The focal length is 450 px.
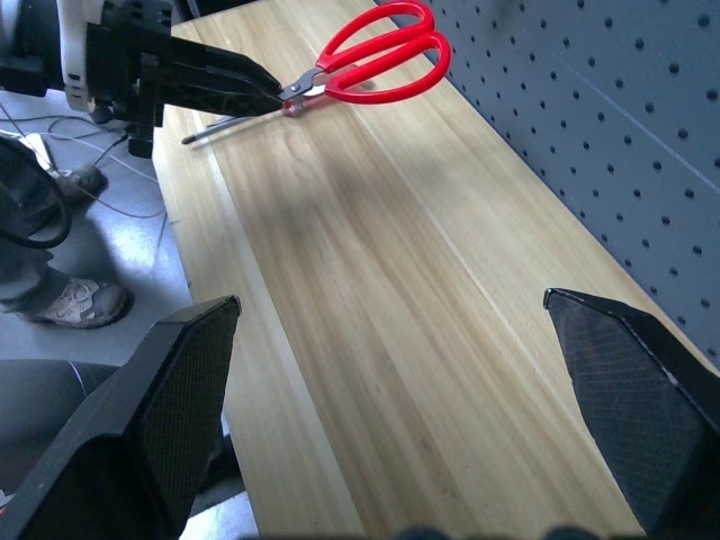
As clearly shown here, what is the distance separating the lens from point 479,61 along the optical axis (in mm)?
371

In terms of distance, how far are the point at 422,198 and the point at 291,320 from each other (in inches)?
5.59

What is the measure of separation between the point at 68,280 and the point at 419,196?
37.75 inches

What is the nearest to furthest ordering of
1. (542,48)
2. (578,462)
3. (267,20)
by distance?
(578,462) → (542,48) → (267,20)

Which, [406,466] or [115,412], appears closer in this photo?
[115,412]

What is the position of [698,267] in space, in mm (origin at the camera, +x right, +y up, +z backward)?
(200, 2, -256)

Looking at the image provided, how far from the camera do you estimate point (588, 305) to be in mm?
89

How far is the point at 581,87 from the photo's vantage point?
0.923ft

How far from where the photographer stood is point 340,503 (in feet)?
0.817

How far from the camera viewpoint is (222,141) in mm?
402

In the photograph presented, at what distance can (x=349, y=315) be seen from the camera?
30.5 centimetres

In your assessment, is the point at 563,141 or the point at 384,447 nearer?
the point at 384,447

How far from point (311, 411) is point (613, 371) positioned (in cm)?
22.0

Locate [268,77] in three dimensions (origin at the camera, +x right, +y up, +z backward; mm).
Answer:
(-57, 125, -284)

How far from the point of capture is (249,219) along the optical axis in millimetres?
352

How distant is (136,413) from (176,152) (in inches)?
15.08

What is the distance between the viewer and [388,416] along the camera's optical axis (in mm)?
271

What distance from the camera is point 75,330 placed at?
102.4cm

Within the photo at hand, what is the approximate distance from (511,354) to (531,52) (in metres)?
0.212

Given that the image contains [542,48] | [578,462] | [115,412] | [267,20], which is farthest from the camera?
[267,20]

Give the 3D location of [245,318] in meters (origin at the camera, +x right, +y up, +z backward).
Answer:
(-0.076, -0.033, -0.307)

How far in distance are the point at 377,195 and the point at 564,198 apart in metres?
0.145

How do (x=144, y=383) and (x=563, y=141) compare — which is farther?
(x=563, y=141)
